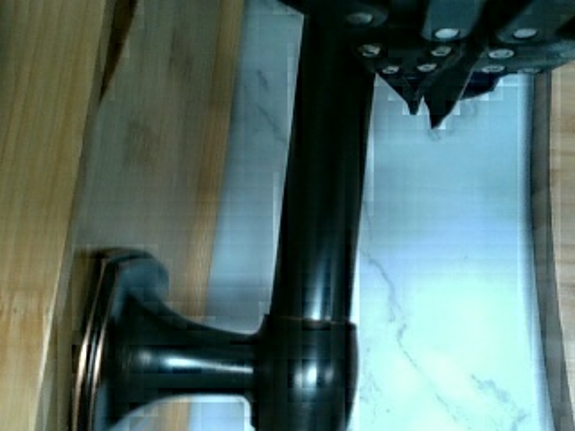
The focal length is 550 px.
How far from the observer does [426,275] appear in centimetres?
22.2

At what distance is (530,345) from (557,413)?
27mm

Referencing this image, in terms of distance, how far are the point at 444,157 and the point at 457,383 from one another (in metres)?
0.091

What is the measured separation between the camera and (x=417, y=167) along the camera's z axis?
0.228 meters

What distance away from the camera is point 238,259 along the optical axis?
228mm

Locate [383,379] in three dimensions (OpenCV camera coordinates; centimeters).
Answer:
(3.8, 6.5, 21.8)

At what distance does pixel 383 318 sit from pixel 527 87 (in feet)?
0.377

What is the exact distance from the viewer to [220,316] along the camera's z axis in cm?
22.6

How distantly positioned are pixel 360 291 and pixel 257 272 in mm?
42

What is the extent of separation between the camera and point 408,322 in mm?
221

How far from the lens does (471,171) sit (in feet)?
0.743

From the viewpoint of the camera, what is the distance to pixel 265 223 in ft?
0.752

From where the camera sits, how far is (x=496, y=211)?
0.732ft

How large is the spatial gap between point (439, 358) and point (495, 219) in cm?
6.0

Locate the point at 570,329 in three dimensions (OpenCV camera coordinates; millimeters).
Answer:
(107, 43, 206)

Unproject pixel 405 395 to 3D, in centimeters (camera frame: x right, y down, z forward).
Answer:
(4.6, 7.1, 21.7)

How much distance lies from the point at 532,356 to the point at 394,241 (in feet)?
0.229

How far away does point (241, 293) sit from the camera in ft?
0.744
